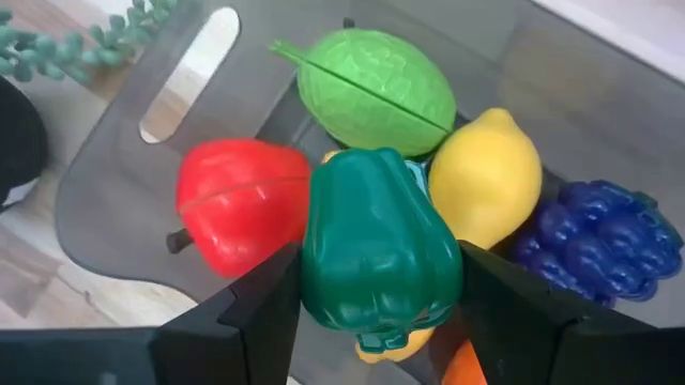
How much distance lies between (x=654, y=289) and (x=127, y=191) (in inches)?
9.59

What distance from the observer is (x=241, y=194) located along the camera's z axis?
0.131 metres

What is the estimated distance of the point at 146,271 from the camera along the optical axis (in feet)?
0.631

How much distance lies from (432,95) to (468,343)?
0.106m

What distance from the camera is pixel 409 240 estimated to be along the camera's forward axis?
0.278 ft

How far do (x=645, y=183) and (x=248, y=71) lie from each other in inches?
8.08

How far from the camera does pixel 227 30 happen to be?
7.59 inches

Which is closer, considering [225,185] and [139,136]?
[225,185]

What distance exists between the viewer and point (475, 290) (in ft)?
0.288

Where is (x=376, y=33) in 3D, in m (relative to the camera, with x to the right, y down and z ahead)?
(0.013, -0.063, 0.137)

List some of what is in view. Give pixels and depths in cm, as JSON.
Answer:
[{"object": "yellow lemon", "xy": [485, 176], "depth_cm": 13.1}, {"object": "dark green toy pepper", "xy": [377, 252], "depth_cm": 8.3}]

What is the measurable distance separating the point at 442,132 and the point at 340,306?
8.6 centimetres

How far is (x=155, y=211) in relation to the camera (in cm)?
19.3

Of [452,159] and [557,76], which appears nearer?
[452,159]

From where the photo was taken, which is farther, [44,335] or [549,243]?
[549,243]

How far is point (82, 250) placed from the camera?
0.650 ft

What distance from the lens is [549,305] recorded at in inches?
2.54

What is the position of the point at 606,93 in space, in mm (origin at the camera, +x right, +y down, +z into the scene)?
(126, -49, 166)
